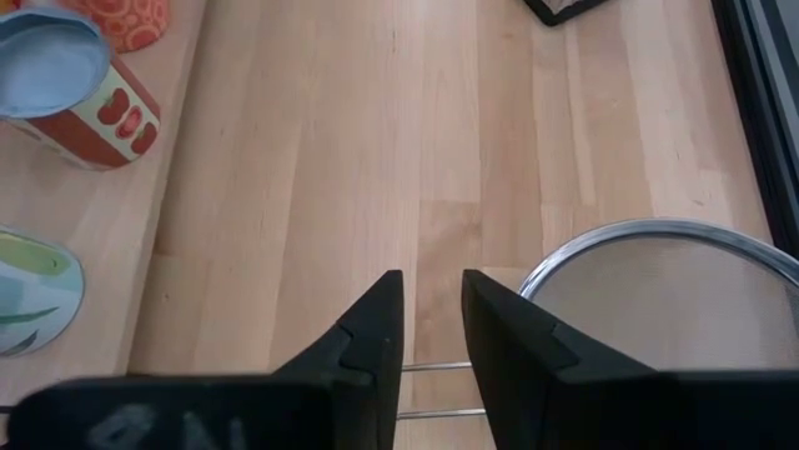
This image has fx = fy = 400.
Relative to the jaws and in their own frame, the small can at <79, 104> is 0.16 metres to the left, 0.04 metres up and 0.10 metres forward.
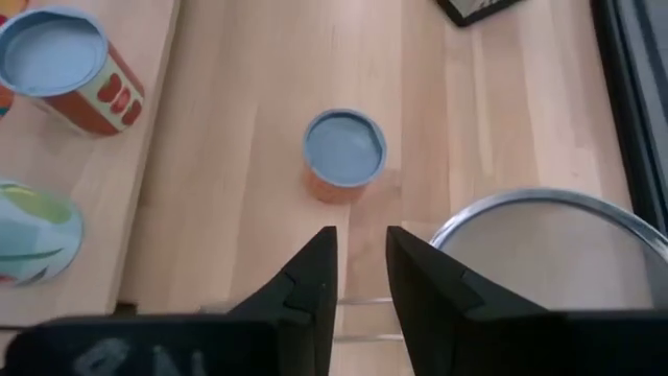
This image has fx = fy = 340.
Relative to the jaws and in their own frame, the small can at <64, 67> is 0.18 metres to the left, 0.05 metres up and 0.12 metres forward.
